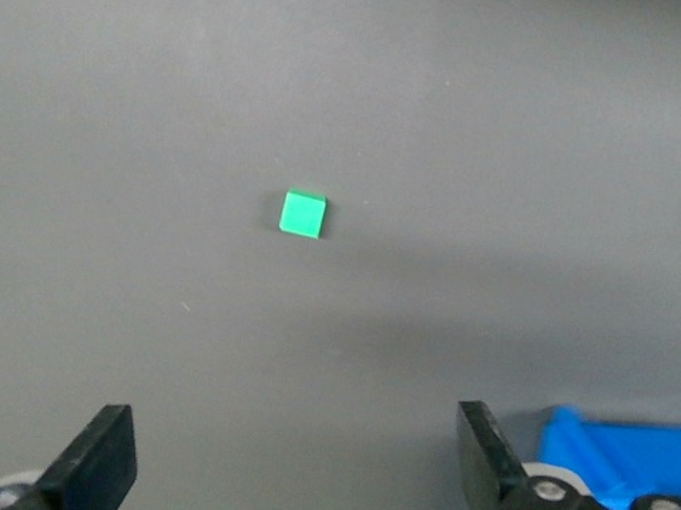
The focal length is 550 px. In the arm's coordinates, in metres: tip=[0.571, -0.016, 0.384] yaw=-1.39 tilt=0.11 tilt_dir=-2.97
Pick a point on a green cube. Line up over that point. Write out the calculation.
Green cube: at (302, 215)
Spot straight below the gripper: (321, 221)
Gap right in the picture ≈ -0.017 m
Gap up in the picture ≈ 0.005 m
Picture right, in the arm's axes = (cos(yaw), sin(yaw)) = (cos(-1.39), sin(-1.39)) = (0.180, -0.984)
Picture up, in the arm's axes = (-sin(yaw), cos(yaw)) = (0.984, 0.180)
Move = gap right × picture right + gap up × picture up = -0.017 × (0.180, -0.984) + 0.005 × (0.984, 0.180) = (0.002, 0.018) m
Goal = tip + move = (0.571, -0.016) + (0.002, 0.018) = (0.573, 0.002) m
Distance to move = √(0.002² + 0.018²) = 0.018 m
Lined up to begin with (within 0.02 m)? 0.018 < 0.02, so yes
